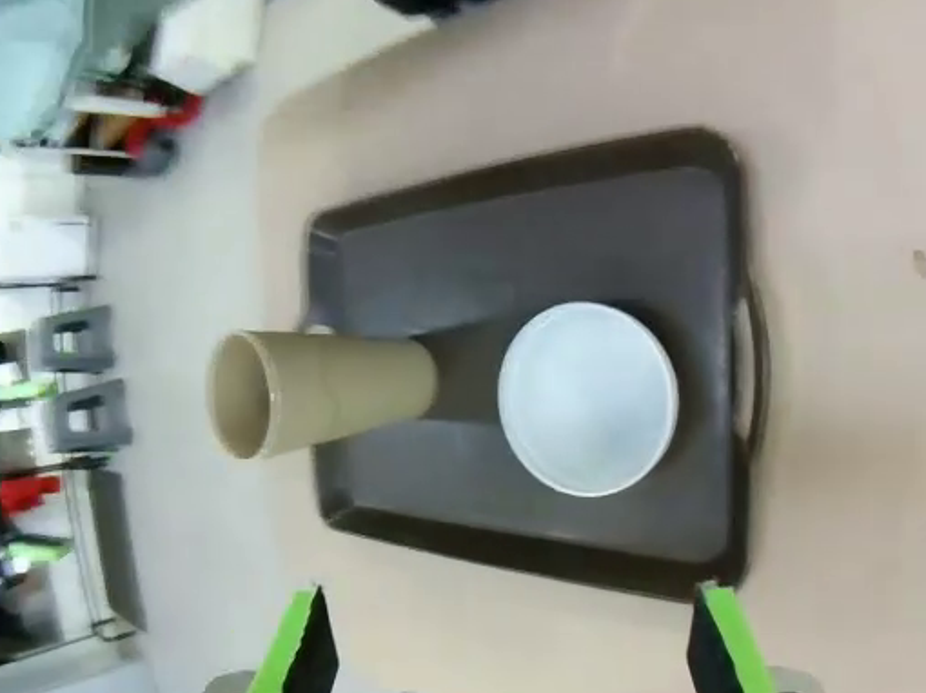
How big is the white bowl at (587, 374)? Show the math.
Physical size ≈ 11.6 cm
Opposite edges: (519, 331), (654, 466)
Size in pixels = √((654 - 519)² + (466 - 331)²) = 191 px
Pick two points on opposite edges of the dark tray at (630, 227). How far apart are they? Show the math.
Physical size ≈ 28.8 cm
Opposite edges: (527, 160), (549, 576)
Size in pixels = √((549 - 527)² + (576 - 160)²) = 417 px
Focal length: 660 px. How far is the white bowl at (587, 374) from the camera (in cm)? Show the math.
Distance = focal length · physical size / size in pixels = 660 · 11.6 / 191 = 40.1 cm
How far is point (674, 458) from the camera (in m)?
0.408
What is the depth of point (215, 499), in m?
2.482
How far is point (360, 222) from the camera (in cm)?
54.7
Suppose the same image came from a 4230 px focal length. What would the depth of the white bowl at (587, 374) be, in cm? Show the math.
Distance = focal length · physical size / size in pixels = 4230 · 11.6 / 191 = 256.9 cm
